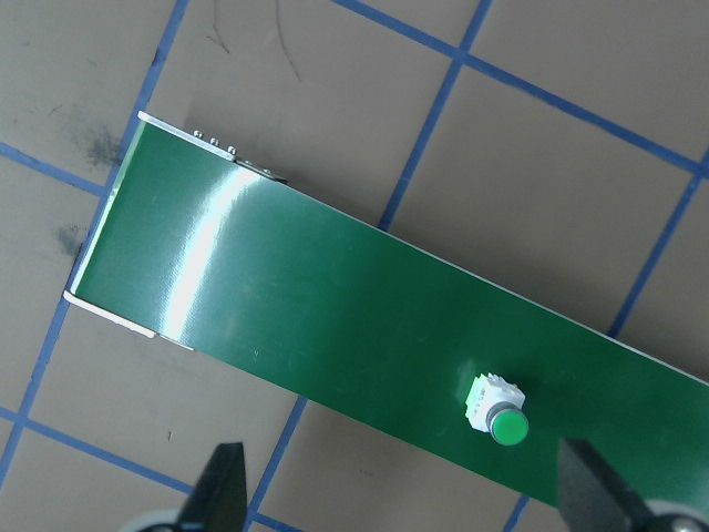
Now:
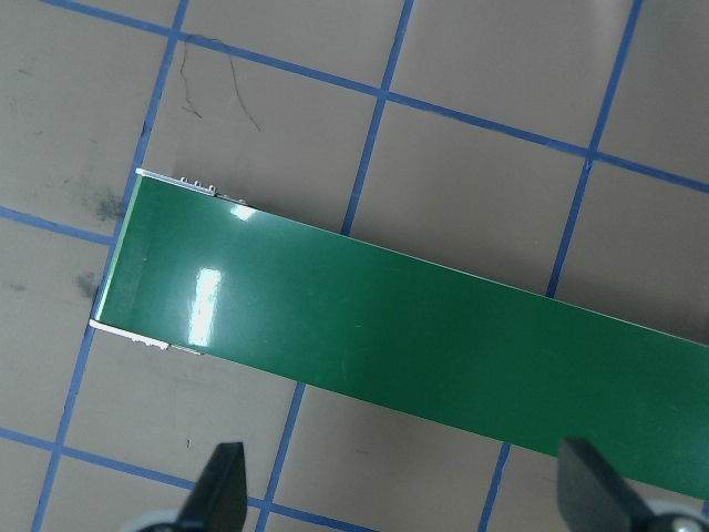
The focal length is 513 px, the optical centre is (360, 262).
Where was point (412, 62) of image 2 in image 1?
[503, 20]
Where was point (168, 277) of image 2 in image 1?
[166, 254]
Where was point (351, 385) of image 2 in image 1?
[369, 413]
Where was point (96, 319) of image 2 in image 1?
[73, 293]
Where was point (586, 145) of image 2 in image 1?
[697, 158]
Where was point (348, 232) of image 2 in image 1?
[387, 225]
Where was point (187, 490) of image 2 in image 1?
[164, 486]
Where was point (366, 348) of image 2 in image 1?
[393, 373]
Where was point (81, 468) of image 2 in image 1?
[46, 445]
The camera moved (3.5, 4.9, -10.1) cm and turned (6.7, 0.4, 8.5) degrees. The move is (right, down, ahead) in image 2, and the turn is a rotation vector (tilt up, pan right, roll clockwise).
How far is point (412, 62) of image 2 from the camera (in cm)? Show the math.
In image 1: (503, 20)
Lens distortion: small
Without the rotation = (503, 20) rotated by (-6.7, -0.4, -8.5) degrees = (461, 73)
Shift in x = 461 − 412 = 49 px
Pixels from centre = 461 − 360 = 101 px
Depth = (focal length × move right − pixels from centre × move ahead) / shift = (513 × 3.5 − 101 × (-10.1)) / 49 = (1795.5 − (-1020.1)) / 49 = 2815.6 / 49 = 57.5 cm
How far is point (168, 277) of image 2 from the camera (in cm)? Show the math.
In image 1: (166, 254)
Lens distortion: small
Without the rotation = (166, 254) rotated by (-6.7, -0.4, -8.5) degrees = (166, 343)
Shift in y = 343 − 277 = 66 px
Pixels from centre = 343 − 262 = 81 px
Depth = (focal length × move down − pixels from centre × move ahead) / shift = (513 × 4.9 − 81 × (-10.1)) / 66 = (2513.7 − (-818.1)) / 66 = 3331.8 / 66 = 50.5 cm
